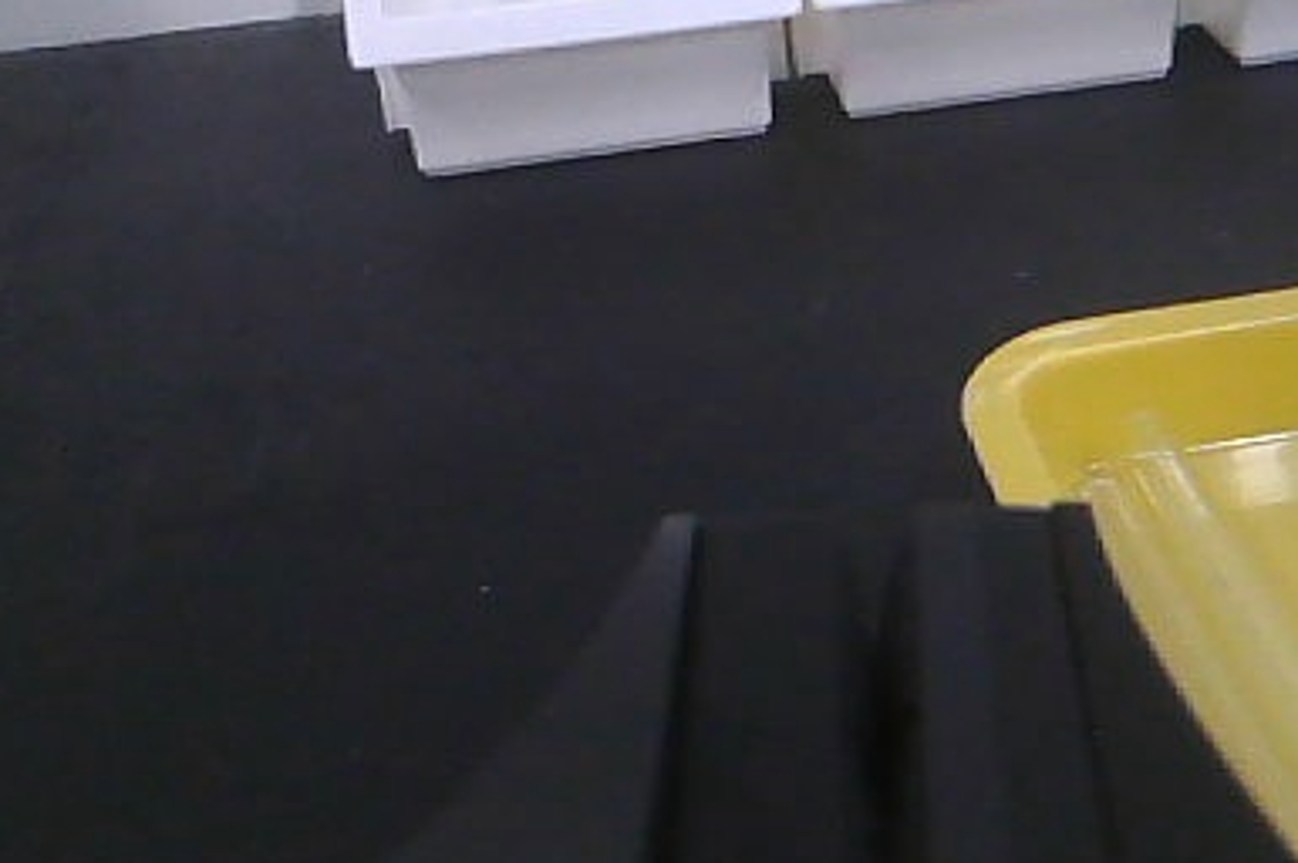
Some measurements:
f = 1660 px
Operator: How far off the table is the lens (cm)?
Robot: The camera is 25.8 centimetres above the table.
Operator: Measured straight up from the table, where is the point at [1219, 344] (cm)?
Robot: The point at [1219, 344] is 3.1 centimetres above the table.
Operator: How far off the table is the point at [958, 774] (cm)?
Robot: Relative to the table, the height of the point at [958, 774] is 19.5 centimetres.
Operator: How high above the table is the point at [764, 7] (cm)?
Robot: Measured up from the table, the point at [764, 7] is at 5.8 centimetres.
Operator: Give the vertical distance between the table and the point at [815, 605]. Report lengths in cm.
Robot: The point at [815, 605] is 19.2 centimetres above the table.
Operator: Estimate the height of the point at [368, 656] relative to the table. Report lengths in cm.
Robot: The point at [368, 656] is 0.0 centimetres above the table.
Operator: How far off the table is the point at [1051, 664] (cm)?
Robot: Relative to the table, the height of the point at [1051, 664] is 19.4 centimetres.
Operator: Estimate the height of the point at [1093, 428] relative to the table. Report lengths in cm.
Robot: Measured up from the table, the point at [1093, 428] is at 1.7 centimetres.
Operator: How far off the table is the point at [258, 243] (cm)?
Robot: Measured up from the table, the point at [258, 243] is at 0.0 centimetres.
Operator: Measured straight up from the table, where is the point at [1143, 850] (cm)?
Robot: The point at [1143, 850] is 19.5 centimetres above the table.
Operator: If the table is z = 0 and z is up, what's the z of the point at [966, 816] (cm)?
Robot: The point at [966, 816] is 19.5 centimetres above the table.
